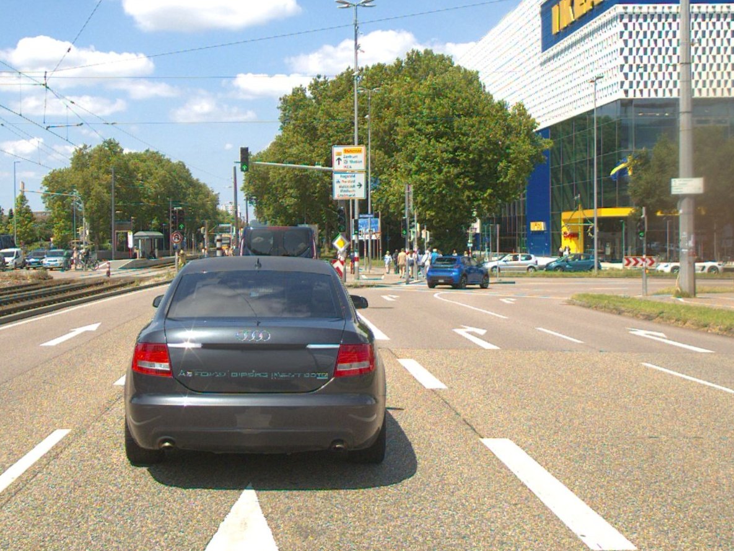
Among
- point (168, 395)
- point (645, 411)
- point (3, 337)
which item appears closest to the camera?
point (168, 395)

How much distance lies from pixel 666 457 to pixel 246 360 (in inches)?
133

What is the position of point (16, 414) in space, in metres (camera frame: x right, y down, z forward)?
(-3.18, 1.21, 8.92)

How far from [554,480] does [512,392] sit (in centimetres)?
429

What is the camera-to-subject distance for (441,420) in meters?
9.03

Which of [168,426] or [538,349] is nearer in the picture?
[168,426]

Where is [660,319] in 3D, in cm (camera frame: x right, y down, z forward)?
(671, 95, 2351)

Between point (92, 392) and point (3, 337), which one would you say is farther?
point (3, 337)

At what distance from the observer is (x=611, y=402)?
407 inches

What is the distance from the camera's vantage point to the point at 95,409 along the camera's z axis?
9217 mm

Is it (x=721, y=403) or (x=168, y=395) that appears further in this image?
(x=721, y=403)

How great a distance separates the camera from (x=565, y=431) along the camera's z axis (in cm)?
853

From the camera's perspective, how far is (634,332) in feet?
64.2

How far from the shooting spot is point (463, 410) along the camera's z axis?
961cm

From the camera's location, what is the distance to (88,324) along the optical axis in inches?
774

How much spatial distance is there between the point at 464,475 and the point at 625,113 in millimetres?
29743

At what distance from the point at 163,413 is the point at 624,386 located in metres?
6.99

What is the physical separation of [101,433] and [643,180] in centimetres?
7682

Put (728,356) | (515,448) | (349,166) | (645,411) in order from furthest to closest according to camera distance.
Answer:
(349,166), (728,356), (645,411), (515,448)

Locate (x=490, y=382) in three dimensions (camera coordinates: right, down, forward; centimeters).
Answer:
(142, 117, 1171)

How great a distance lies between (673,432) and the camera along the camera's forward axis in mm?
8659

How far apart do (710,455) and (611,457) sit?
0.76 m

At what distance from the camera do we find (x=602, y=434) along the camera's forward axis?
8.51 m
